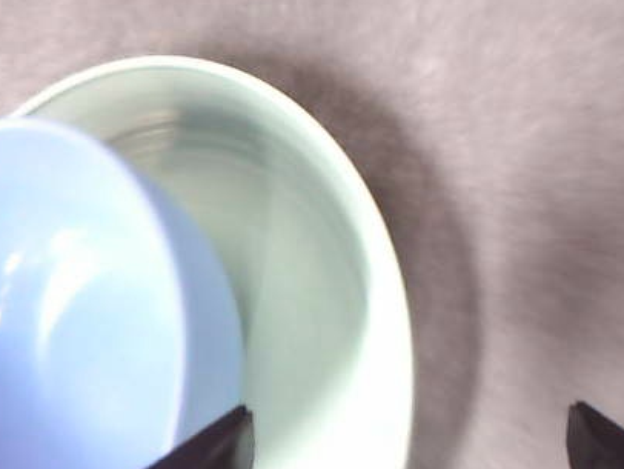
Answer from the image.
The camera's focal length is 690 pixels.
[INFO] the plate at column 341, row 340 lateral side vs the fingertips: Left.
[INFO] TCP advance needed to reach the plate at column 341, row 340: 7.4 cm.
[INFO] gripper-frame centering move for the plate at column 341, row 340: Left: 2.0 cm / down: 2.2 cm.
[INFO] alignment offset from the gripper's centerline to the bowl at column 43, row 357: Left: 12.2 cm / down: 4.2 cm.
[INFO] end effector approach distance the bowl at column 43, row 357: 10.1 cm.
